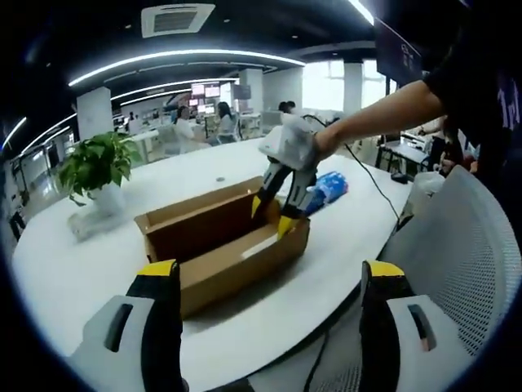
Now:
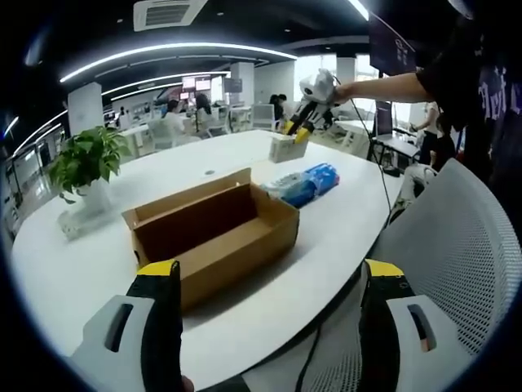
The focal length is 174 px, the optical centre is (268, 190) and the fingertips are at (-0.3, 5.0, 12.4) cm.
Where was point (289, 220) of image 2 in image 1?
[300, 228]
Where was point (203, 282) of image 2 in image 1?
[212, 287]
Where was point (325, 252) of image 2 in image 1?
[334, 260]
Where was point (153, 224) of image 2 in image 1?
[166, 229]
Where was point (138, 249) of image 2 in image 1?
[150, 253]
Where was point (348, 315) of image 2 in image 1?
[354, 319]
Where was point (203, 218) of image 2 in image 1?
[215, 224]
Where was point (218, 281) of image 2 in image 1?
[228, 286]
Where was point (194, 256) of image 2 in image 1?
[205, 261]
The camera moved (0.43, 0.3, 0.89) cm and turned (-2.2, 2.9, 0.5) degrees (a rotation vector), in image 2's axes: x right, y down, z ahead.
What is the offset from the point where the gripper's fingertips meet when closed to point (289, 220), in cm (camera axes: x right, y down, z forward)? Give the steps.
Same point in image 1: (300, 228)
Lens distortion: small
With the camera's turn undone = (300, 228) rotated by (2.2, -2.9, -0.5) degrees = (291, 221)
Parallax in x = 291 − 289 = 2 px, too small to triangulate
Depth by eye ≈ 29.7 cm
Right of the camera = (x − centre x) × depth ÷ focal length = (289 − 268) × 29.7 ÷ 174 = 3.6 cm
Down from the camera = (y − centre y) × depth ÷ focal length = (220 − 190) × 29.7 ÷ 174 = 5.1 cm
From the fingertips = (right, down, depth) − fingertips = (3.6, 5.1, 29.7) − (-0.3, 5.0, 12.4) = (3.9, 0.1, 17.3) cm
Between the fingers? no
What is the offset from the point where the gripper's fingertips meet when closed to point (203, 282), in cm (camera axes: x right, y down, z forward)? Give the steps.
Same point in image 1: (212, 287)
Lens distortion: too large to triangulate
Depth by eye ≈ 21.3 cm
Right of the camera ≈ -9.5 cm
Down from the camera ≈ 13.5 cm
From the fingertips = (right, down, depth) − fingertips = (-9.5, 13.5, 21.3) − (-0.3, 5.0, 12.4) = (-9.2, 8.5, 8.9) cm
Between the fingers? no
